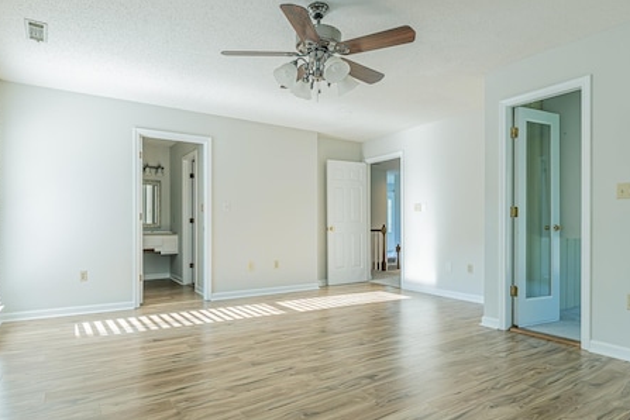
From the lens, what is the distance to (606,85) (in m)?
3.28

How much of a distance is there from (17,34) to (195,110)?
2302 millimetres

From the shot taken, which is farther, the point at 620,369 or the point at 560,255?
the point at 560,255

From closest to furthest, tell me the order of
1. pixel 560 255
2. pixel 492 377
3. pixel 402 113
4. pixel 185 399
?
1. pixel 185 399
2. pixel 492 377
3. pixel 560 255
4. pixel 402 113

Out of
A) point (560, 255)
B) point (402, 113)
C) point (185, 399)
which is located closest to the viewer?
point (185, 399)

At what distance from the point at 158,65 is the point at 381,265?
21.5 feet

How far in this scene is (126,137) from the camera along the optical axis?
4.84 meters

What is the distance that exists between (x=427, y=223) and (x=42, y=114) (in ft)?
16.8

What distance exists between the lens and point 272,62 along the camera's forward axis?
12.3 feet

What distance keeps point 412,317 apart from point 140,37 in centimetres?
374

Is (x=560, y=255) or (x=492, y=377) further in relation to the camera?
(x=560, y=255)

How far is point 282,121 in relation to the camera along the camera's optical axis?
5.91 meters

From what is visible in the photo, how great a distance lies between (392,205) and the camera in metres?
11.7

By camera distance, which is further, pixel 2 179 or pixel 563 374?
pixel 2 179

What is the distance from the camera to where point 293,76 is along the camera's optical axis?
2897 mm

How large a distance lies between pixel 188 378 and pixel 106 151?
10.5 feet

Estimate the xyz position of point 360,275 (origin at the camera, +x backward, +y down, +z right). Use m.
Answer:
(-7.11, 1.17, 0.78)

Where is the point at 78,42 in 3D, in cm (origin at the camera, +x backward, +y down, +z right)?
(-329, -136, -194)

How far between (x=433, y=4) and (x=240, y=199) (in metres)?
3.65

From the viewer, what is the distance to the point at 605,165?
3259 millimetres

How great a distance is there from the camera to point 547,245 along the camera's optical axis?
14.2 ft

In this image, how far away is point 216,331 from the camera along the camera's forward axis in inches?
150

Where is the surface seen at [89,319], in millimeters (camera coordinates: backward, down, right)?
(-4222, 1193, -2459)
